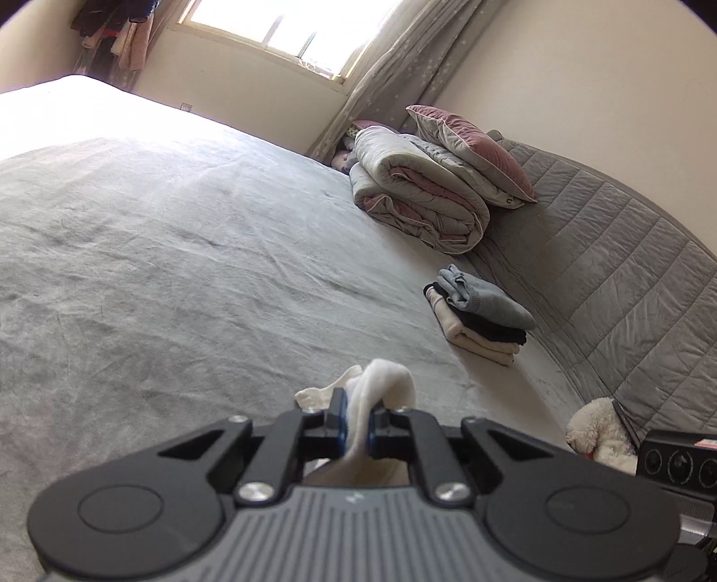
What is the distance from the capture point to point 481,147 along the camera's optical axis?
1.00 metres

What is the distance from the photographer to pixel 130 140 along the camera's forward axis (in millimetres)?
608

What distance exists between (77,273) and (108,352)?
0.390 ft

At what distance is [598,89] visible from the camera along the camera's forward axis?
0.99m

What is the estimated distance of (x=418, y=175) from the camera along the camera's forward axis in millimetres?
1045

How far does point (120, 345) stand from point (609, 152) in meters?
1.60

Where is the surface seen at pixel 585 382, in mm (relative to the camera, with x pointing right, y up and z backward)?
(645, -185, -758)

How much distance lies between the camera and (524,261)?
110.4cm

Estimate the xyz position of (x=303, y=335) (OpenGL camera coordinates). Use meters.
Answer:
(-0.062, -0.025, -0.410)

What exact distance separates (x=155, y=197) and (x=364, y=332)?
1.371 feet

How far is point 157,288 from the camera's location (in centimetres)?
32.8

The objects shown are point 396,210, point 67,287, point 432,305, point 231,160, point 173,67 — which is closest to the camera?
point 67,287

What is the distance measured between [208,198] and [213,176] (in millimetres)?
147

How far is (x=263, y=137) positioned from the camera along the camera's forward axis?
2162 mm

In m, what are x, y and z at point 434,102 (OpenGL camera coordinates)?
(0.636, 1.675, -2.199)

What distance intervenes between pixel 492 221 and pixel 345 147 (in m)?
1.34

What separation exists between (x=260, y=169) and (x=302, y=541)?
1012 millimetres

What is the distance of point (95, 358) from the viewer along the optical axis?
0.22 m

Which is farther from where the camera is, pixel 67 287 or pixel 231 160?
pixel 231 160

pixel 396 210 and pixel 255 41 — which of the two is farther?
pixel 255 41

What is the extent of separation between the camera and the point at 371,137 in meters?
1.24

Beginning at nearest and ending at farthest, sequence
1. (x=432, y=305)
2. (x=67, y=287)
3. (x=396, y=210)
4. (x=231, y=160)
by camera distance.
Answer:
(x=67, y=287) → (x=432, y=305) → (x=231, y=160) → (x=396, y=210)

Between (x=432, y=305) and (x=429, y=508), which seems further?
(x=432, y=305)
